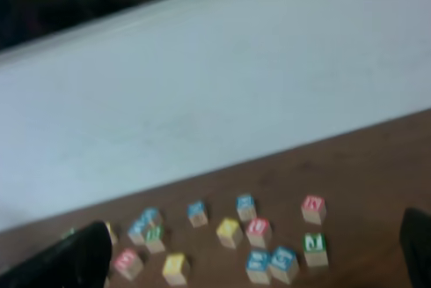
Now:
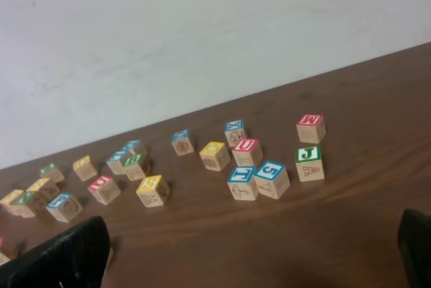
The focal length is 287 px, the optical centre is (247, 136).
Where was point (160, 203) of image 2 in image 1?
[183, 281]
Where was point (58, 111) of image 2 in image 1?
[75, 175]
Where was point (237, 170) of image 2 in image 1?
[253, 256]
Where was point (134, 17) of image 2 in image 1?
[151, 96]
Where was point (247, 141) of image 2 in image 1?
[258, 222]
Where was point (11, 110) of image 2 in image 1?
[31, 175]
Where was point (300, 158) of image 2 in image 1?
[307, 248]
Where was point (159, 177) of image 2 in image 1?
[181, 257]
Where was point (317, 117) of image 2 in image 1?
[319, 201]
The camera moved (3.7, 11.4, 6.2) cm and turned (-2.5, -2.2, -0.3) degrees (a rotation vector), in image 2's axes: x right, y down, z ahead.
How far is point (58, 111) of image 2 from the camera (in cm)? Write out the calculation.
In image 1: (75, 175)
Lens distortion: small
Without the rotation = (75, 175) rotated by (2.5, 2.2, 0.3) degrees = (90, 161)
Parallax in y = 161 − 111 = 50 px
Pixels from centre = 161 − 136 = 25 px
Depth = (focal length × move down − pixels from centre × move ahead) ÷ parallax = (287 × 11.4 − 25 × 6.2) ÷ 50 = (3271.8 − 155) ÷ 50 = 3116.8 ÷ 50 = 62.3 cm
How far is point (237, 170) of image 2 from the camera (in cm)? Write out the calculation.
In image 1: (253, 256)
Lens distortion: small
Without the rotation = (253, 256) rotated by (2.5, 2.2, 0.3) degrees = (263, 242)
Parallax in y = 242 − 170 = 72 px
Pixels from centre = 242 − 136 = 106 px
Depth = (focal length × move down − pixels from centre × move ahead) ÷ parallax = (287 × 11.4 − 106 × 6.2) ÷ 72 = (3271.8 − 657.2) ÷ 72 = 2614.6 ÷ 72 = 36.3 cm
